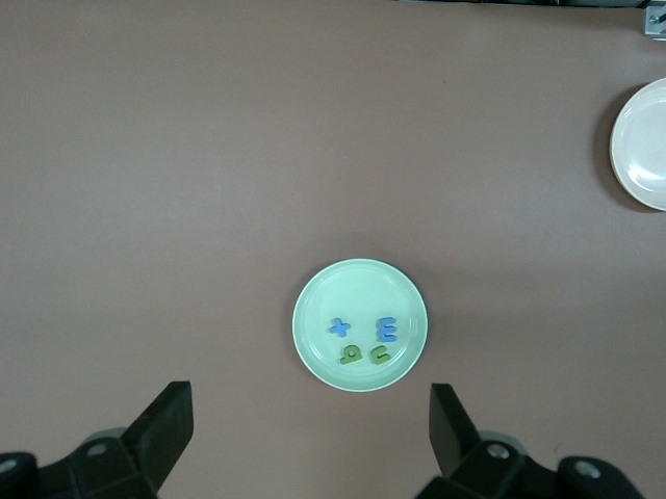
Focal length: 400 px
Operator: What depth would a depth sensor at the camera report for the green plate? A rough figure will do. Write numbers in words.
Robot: six hundred seventeen millimetres
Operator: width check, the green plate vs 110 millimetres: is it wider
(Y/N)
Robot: Y
